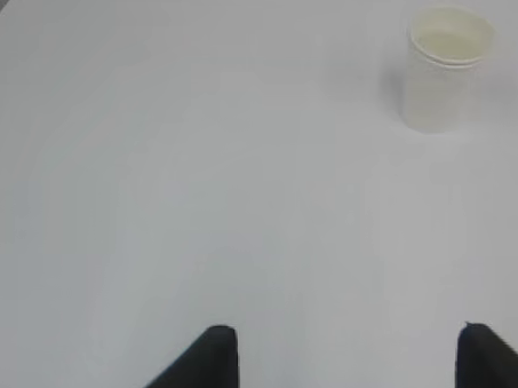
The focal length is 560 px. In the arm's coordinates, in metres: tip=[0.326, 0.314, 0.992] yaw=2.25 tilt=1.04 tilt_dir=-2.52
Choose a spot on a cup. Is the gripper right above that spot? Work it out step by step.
Cup: pixel (448, 66)
Spot straight below the gripper: below the image
Gap right in the image ≈ 0.094 m
Gap up in the image ≈ 0.308 m
Image right, in the arm's axes = (cos(yaw), sin(yaw)) = (cos(2.25), sin(2.25)) = (-0.628, 0.778)
Image up, in the arm's axes = (-sin(yaw), cos(yaw)) = (-0.778, -0.628)
Move = gap right × image right + gap up × image up = 0.094 × (-0.628, 0.778) + 0.308 × (-0.778, -0.628) = (-0.299, -0.120) m
Target = tip + move = (0.326, 0.314) + (-0.299, -0.120) = (0.027, 0.194) m
Distance to move = √((-0.299)² + (-0.120)²) = 0.322 m
Lined up (within 0.02 m)? 0.322 ≥ 0.02, so no
